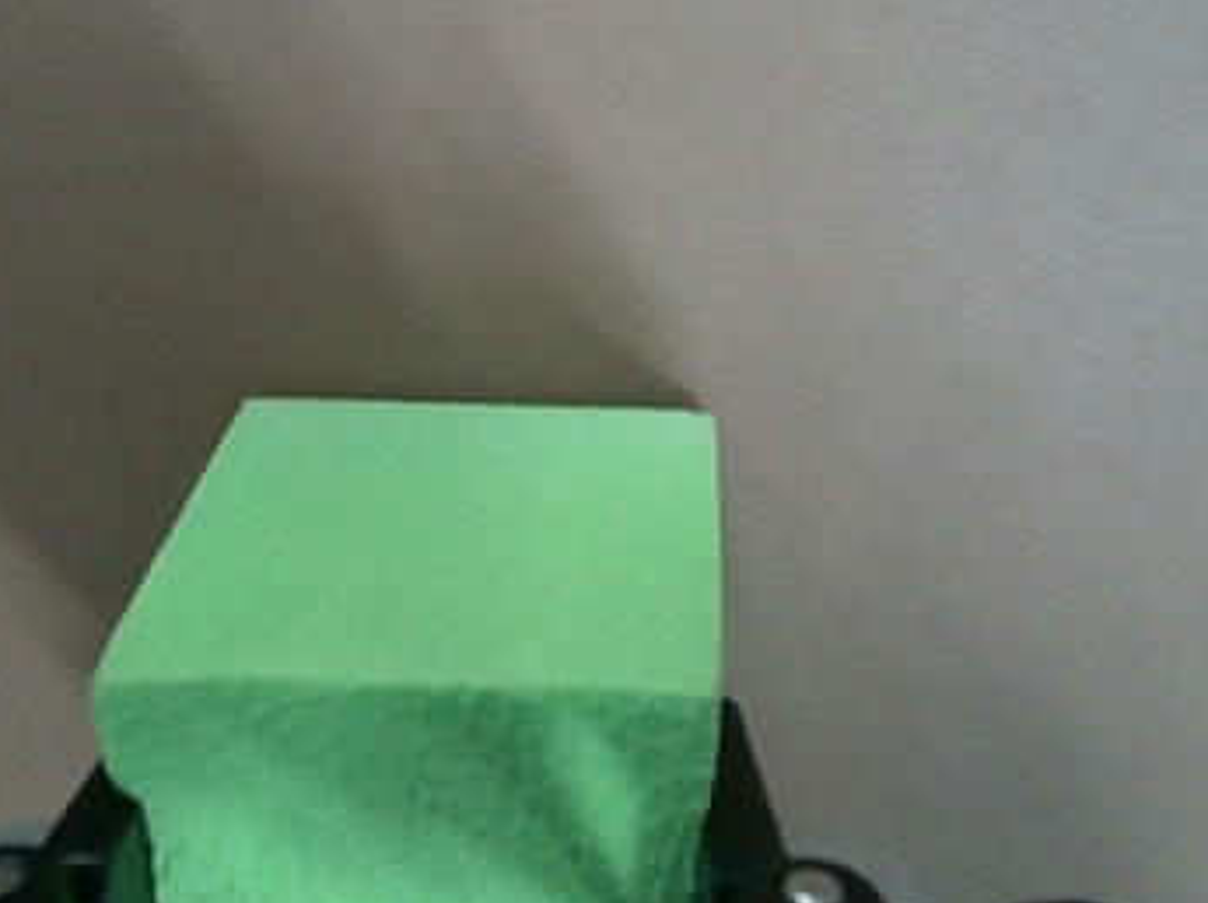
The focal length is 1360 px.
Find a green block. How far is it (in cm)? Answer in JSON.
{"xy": [411, 670], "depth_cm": 12.6}
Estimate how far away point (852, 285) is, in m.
0.17
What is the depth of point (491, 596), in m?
0.14
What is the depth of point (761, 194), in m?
0.16
